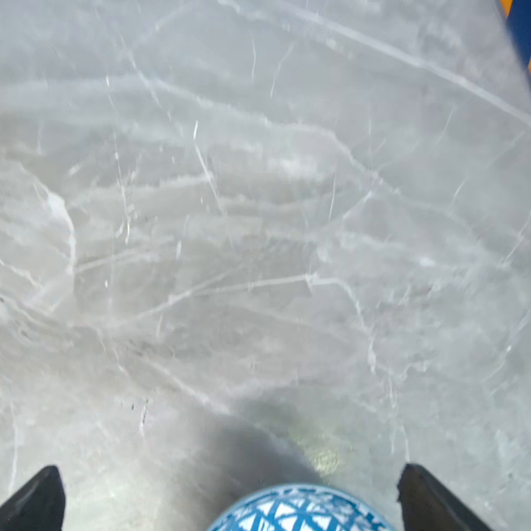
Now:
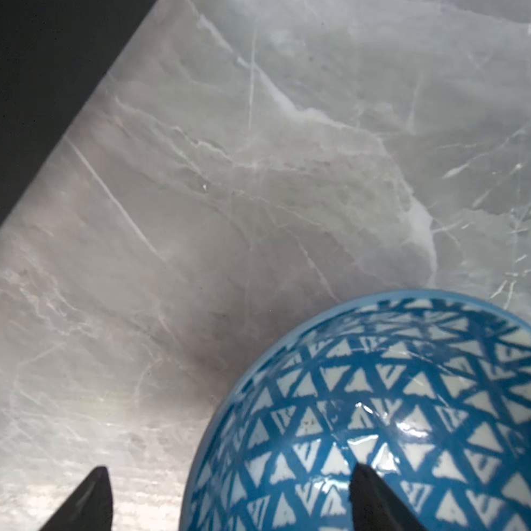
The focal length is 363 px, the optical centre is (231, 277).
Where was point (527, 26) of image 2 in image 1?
[105, 79]
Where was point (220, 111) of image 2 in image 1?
out of view
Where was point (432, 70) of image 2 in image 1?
[48, 117]
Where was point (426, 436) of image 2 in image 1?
moved
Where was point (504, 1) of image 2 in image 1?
[87, 70]
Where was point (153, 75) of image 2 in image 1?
out of view
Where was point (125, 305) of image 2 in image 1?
out of view
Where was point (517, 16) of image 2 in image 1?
[97, 76]
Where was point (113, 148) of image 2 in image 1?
out of view
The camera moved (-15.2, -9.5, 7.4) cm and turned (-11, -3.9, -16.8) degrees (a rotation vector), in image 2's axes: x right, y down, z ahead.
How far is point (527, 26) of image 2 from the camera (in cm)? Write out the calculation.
In image 1: (105, 79)
Lens distortion: small, but non-square pixels can throw off triangulation
Estimated depth ~ 15.5 cm
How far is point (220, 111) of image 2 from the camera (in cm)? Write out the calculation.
In image 1: out of view, so can't triangulate
Estimated depth ~ 14.5 cm
